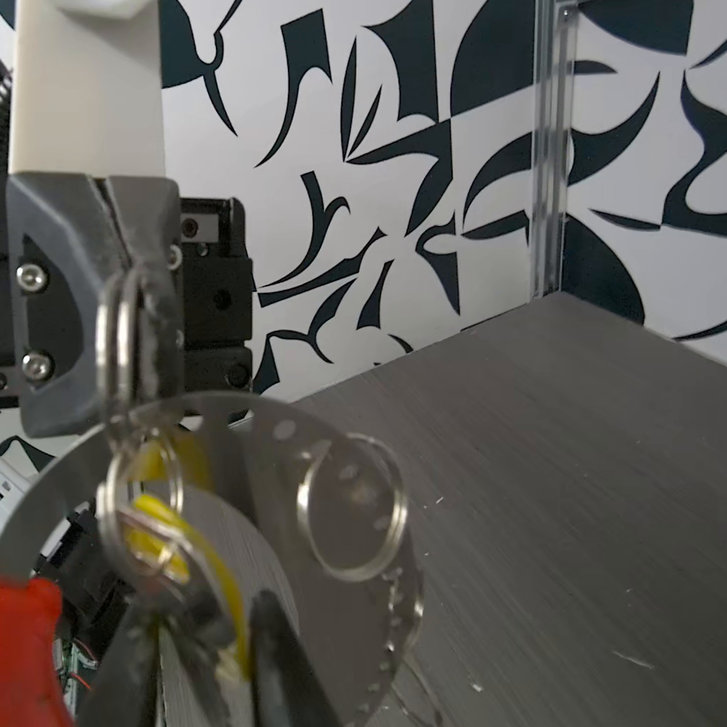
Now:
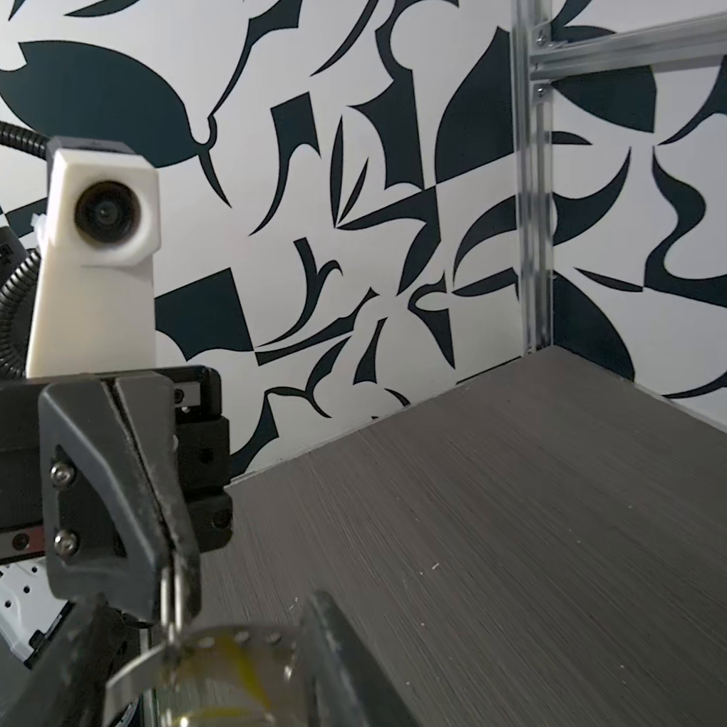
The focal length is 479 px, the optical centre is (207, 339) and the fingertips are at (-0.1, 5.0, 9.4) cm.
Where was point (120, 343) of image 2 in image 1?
[119, 144]
